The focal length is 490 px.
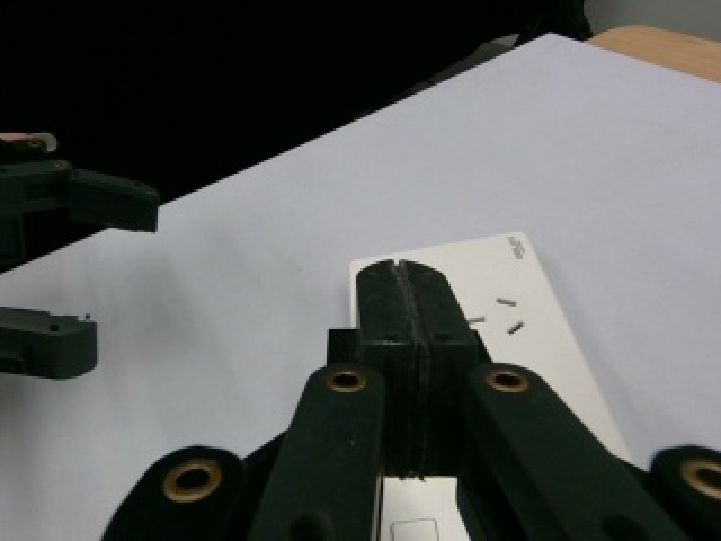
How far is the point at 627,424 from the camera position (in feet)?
0.60

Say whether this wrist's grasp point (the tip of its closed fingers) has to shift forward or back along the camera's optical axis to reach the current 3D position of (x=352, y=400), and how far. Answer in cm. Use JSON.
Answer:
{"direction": "back", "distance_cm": 4.6}

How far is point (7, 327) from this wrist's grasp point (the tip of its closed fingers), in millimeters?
122

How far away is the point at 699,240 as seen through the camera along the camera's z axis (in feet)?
0.79

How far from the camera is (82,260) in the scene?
1.065 feet

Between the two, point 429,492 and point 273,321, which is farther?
point 273,321

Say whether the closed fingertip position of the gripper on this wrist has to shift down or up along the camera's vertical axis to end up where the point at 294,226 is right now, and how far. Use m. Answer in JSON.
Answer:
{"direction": "up", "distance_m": 0.034}

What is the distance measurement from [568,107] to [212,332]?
28.4 cm

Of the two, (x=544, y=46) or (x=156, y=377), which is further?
(x=544, y=46)

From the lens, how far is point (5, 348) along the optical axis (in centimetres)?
15.2

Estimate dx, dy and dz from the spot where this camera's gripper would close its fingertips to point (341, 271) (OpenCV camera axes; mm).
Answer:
(-18, -6, 160)

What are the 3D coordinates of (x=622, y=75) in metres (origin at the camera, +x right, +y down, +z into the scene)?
(0.195, -0.145, 0.364)

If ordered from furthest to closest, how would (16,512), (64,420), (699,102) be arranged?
(699,102), (64,420), (16,512)

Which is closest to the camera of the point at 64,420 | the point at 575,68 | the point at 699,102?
the point at 64,420

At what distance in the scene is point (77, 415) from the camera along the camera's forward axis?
0.23 meters

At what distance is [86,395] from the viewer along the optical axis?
24.1 cm

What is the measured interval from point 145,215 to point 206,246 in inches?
2.99

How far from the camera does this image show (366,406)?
6.5 centimetres

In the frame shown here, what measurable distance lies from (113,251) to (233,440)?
0.18m

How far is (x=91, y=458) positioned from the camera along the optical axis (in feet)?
0.71

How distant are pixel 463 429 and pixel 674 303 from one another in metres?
0.19

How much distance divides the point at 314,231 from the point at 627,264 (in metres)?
0.17

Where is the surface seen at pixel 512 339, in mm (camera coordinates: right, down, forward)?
(59, 27, 190)

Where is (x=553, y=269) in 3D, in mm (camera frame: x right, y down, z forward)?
(96, -1, 244)

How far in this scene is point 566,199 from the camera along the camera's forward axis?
0.28m

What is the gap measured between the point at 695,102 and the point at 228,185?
0.32 m

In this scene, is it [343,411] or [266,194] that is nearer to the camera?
[343,411]
